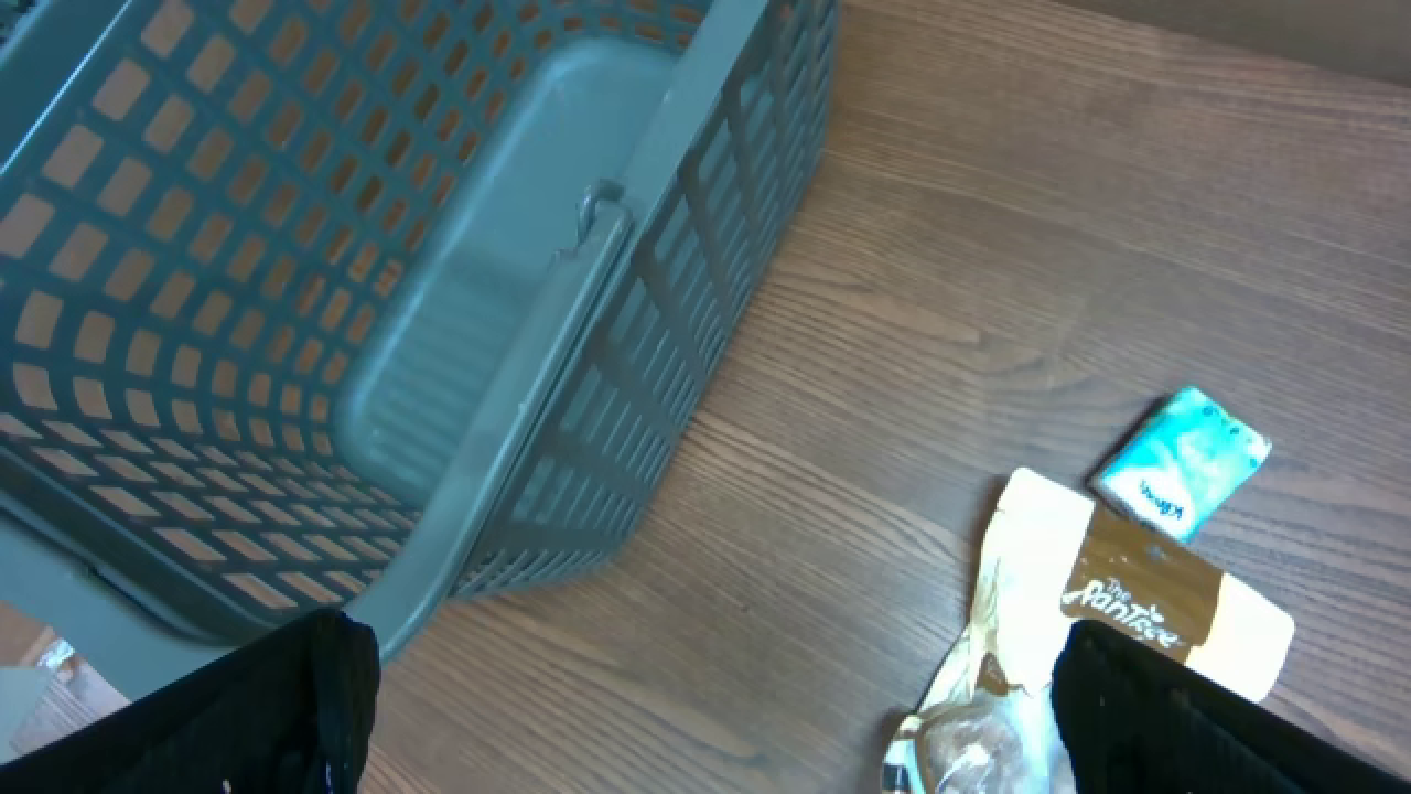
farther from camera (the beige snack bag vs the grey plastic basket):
The grey plastic basket.
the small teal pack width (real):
3.0 in.
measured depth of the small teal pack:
14.8 in.
